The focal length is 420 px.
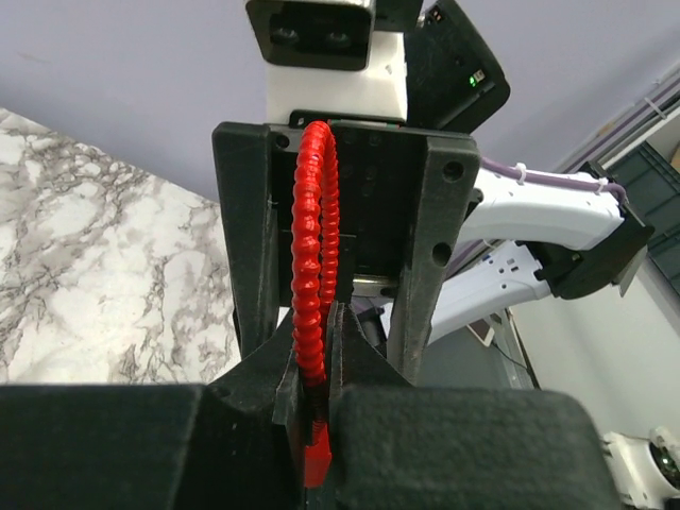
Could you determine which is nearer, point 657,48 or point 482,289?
point 482,289

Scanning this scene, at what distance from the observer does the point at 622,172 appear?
244.6cm

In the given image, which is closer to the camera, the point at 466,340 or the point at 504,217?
the point at 504,217

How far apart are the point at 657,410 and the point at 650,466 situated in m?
1.48

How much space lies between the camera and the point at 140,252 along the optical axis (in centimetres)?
56.4

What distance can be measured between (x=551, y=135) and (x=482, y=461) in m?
0.75

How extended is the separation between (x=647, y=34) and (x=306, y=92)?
0.64m

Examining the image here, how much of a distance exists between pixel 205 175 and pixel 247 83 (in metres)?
0.18

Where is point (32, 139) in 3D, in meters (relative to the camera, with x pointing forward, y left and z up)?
(0.570, 0.431, 0.167)

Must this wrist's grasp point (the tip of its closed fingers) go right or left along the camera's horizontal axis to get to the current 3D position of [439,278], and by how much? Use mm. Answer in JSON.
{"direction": "right", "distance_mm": 45}

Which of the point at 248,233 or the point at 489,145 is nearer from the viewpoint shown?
the point at 248,233

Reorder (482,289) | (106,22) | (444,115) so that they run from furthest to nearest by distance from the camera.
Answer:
1. (106,22)
2. (482,289)
3. (444,115)

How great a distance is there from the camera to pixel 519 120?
646mm

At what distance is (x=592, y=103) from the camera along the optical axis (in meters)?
0.63

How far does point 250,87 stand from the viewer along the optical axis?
0.60 metres

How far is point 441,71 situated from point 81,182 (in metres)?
0.55

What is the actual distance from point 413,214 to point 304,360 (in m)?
0.09

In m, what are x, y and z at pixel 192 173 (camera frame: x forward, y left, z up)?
(0.694, 0.252, 0.144)

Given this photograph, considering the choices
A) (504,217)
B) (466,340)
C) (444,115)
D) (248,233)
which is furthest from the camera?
(466,340)

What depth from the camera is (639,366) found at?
2.07 m

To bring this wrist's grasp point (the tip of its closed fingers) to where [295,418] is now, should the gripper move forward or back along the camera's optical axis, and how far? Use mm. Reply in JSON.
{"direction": "back", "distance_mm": 75}

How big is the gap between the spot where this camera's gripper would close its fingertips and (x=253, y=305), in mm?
30

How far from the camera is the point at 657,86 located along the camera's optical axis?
2.010 feet

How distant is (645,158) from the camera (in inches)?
93.25

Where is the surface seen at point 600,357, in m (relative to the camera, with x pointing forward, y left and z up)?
(2.212, -1.380, -0.522)

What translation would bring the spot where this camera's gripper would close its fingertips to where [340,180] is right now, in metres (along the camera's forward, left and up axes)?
(0.022, -0.005, 0.052)

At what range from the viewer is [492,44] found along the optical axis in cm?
56.2
